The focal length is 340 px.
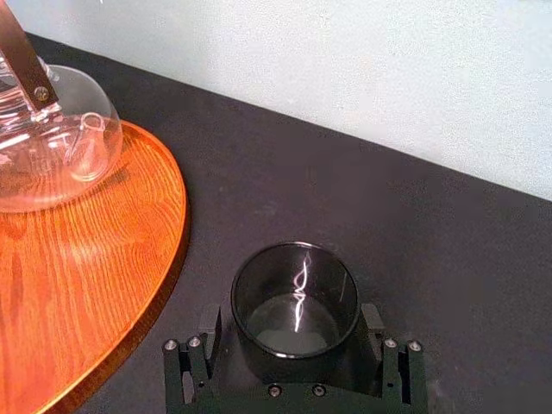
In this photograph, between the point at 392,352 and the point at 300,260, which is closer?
the point at 392,352

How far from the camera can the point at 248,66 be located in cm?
38.5

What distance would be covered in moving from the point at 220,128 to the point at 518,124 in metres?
0.28

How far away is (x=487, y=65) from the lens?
0.26 meters

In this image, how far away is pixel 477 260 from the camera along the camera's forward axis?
25.0cm

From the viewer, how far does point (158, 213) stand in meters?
0.28

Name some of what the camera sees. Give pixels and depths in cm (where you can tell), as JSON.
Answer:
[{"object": "glass", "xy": [301, 289]}, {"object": "tray", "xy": [86, 259], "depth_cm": 25.1}]

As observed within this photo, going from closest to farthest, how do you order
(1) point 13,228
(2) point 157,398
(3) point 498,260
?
(2) point 157,398 < (3) point 498,260 < (1) point 13,228

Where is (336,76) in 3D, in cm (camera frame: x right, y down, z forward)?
(5.8, -13.5, 33.5)

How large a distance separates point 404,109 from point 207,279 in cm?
23.6

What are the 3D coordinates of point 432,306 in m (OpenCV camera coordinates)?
(0.103, 0.063, 0.226)

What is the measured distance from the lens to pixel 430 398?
0.19m

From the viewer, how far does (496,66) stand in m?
0.26

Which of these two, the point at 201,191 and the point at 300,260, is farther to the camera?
the point at 201,191

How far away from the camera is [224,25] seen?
0.37 metres

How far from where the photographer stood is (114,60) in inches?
19.73

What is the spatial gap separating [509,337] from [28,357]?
0.30 meters

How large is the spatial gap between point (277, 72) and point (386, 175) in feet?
0.54
